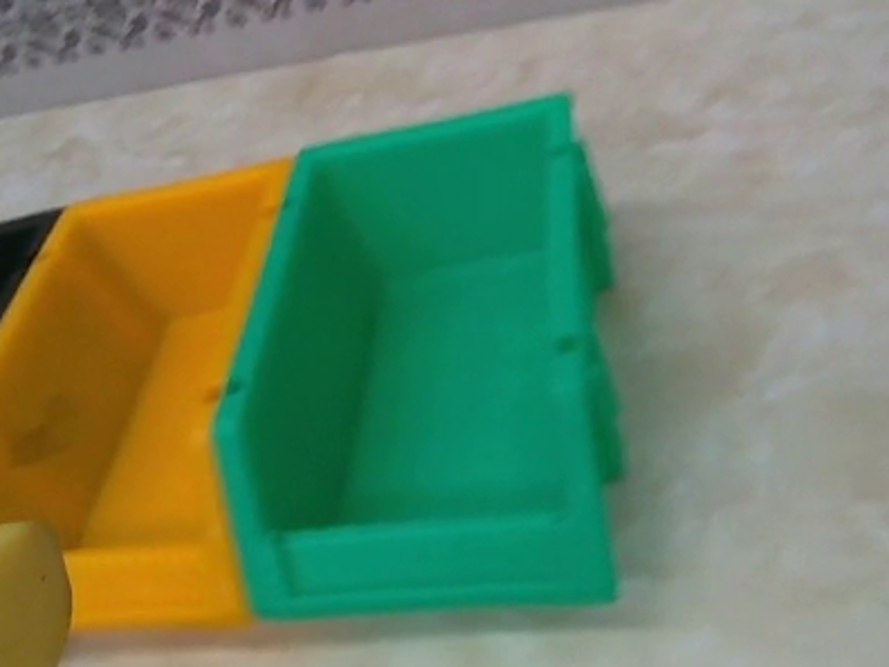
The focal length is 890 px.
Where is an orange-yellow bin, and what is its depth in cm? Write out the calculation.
Location: (75, 427)
Endpoints: (74, 629), (112, 198)
Size in the image = √((112 − 74)² + (629 − 198)²) = 433 px
Physical size ≈ 18.1 cm
Depth = focal length × physical size / size in the image = 890 × 18.1 / 433 = 37.2 cm
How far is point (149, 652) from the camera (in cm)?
32.6
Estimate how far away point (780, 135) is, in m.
0.407
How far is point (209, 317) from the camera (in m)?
0.439
